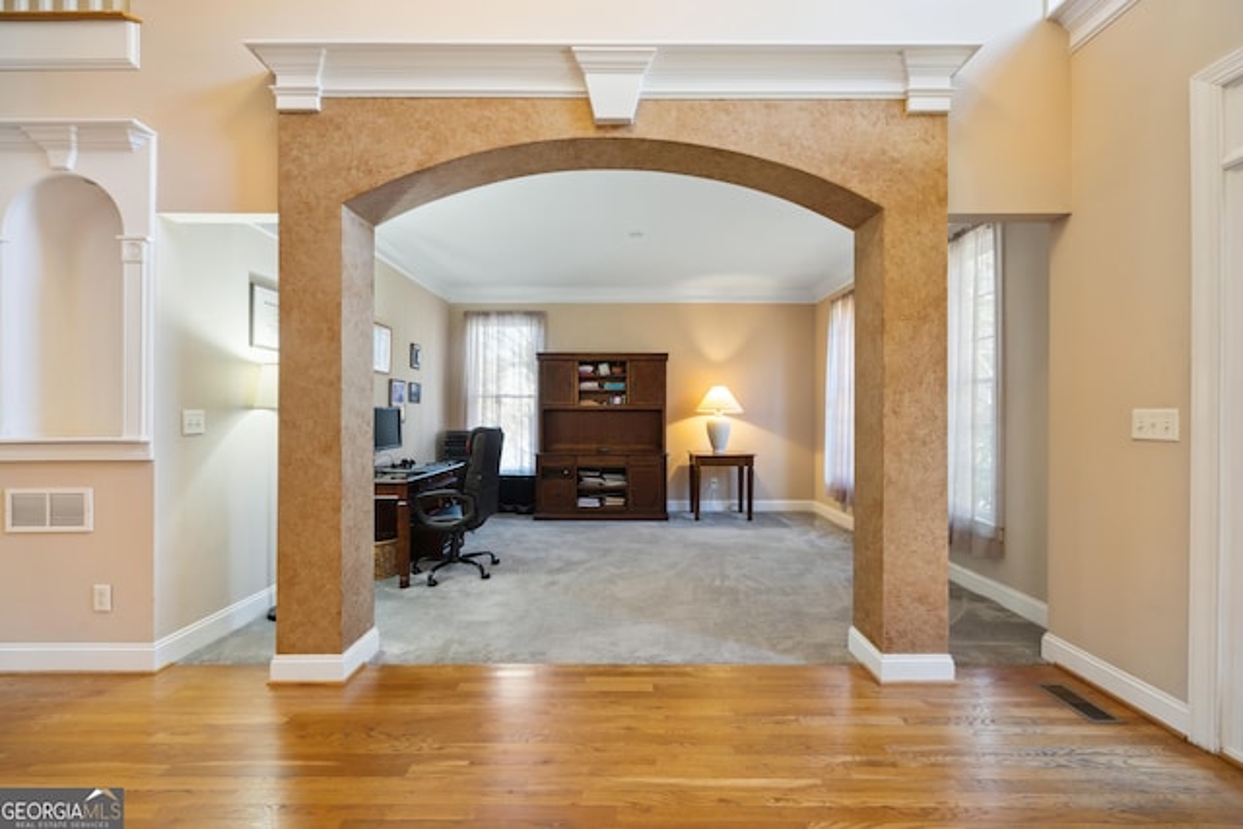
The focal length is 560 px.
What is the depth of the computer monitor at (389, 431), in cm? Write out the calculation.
Opposite edges: (387, 406), (387, 450)
Real span ≈ 36.0 cm
Apparent span = 450 - 406 = 44 px
Depth = focal length * real span / apparent span = 560 * 36.0 / 44 = 458.2 cm
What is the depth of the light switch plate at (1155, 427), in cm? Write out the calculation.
Opposite edges: (1131, 424), (1180, 424)
Real span ≈ 18.6 cm
Apparent span = 1180 - 1131 = 49 px
Depth = focal length * real span / apparent span = 560 * 18.6 / 49 = 212.6 cm
